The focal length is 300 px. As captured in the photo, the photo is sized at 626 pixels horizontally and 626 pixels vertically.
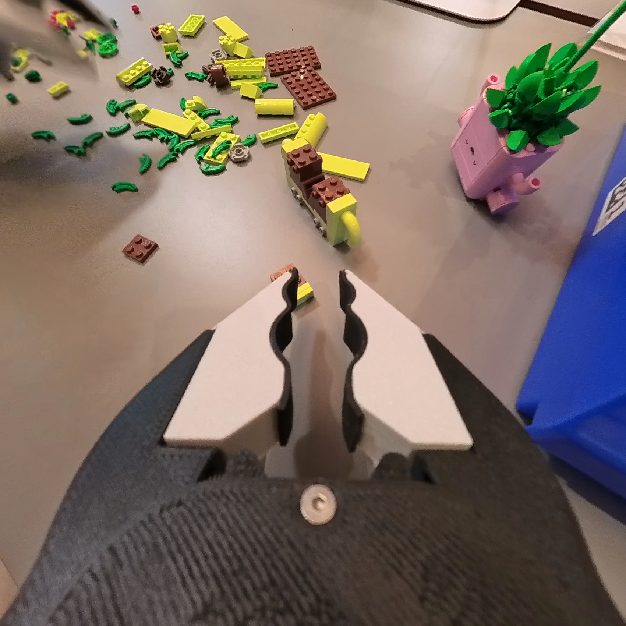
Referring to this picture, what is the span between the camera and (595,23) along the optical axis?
0.274 metres

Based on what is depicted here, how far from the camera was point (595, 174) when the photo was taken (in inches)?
8.01

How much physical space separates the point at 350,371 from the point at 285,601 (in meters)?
0.047

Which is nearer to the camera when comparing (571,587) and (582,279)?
(571,587)

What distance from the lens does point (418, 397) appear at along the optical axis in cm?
7.3

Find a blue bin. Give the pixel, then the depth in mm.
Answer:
(616,290), 110 mm

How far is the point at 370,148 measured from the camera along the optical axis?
22.4cm

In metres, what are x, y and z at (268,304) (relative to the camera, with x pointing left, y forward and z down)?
(0.015, 0.106, -0.003)

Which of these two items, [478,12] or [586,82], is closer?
[586,82]

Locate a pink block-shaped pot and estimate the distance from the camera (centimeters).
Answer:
(494,168), 16.6 centimeters

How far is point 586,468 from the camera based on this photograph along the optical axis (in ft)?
0.361

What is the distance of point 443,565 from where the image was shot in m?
0.045

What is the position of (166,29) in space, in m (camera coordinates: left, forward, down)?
(0.144, 0.283, -0.281)

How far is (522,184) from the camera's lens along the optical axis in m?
0.165

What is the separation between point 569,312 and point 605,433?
0.070m

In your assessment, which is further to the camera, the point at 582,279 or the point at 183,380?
the point at 582,279

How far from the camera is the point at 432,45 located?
0.894 ft

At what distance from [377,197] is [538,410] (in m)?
0.156

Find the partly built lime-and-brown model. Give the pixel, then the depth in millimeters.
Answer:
(318,190), 169 millimeters
